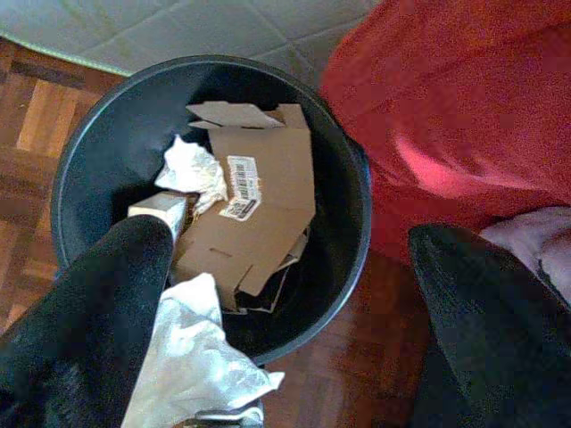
| camera range to the spot at pixel (494, 317) | 6.6 centimetres |
| the flattened cardboard box at pixel (268, 197) / the crumpled white paper at pixel (192, 170) distance | 10.8 centimetres |
| spatial distance the spot at pixel (229, 354) to the spot at pixel (70, 214) | 18.9 centimetres |
| deeper object, the crumpled white paper at pixel (192, 170) vs the spot at pixel (398, 348) | the spot at pixel (398, 348) |
| depth reading for the flattened cardboard box at pixel (268, 197) | 44.9 centimetres |
| the spot at pixel (143, 120) depth (from camera) | 37.9 centimetres |
| the spot at pixel (386, 28) camera range | 20.1 centimetres |
| the spot at pixel (229, 354) observed depth | 29.5 centimetres |
